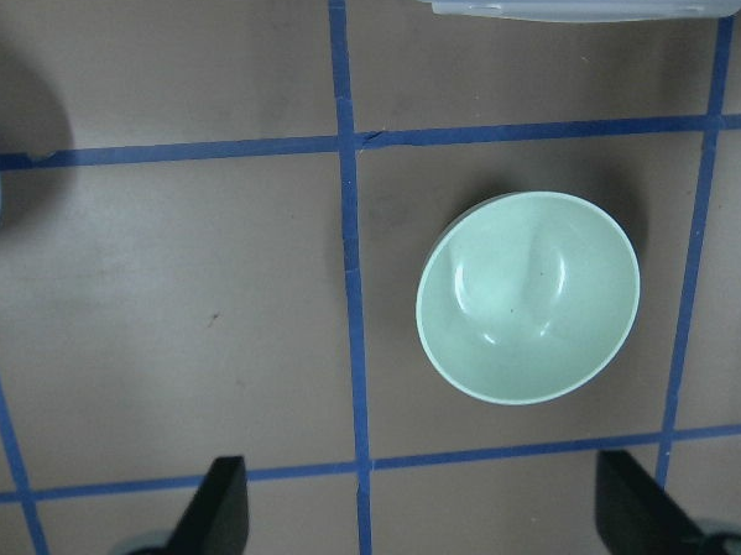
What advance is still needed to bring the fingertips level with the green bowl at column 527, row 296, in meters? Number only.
0.236
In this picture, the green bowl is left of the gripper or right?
right
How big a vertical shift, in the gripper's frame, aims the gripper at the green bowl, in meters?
up 0.006
